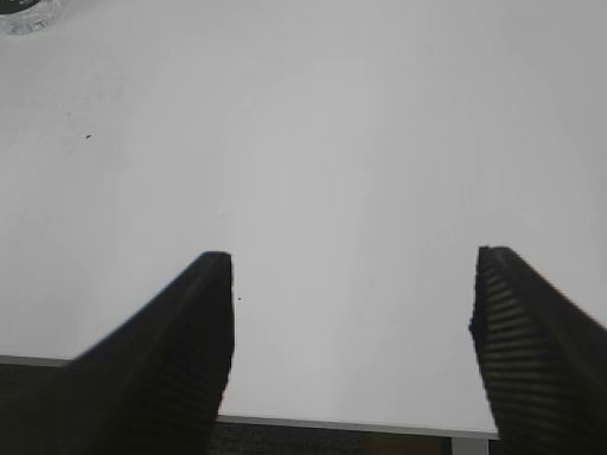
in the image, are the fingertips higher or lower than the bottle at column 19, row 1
Lower.
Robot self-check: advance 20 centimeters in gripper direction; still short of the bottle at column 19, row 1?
Yes.
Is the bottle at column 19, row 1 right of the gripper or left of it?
Left.
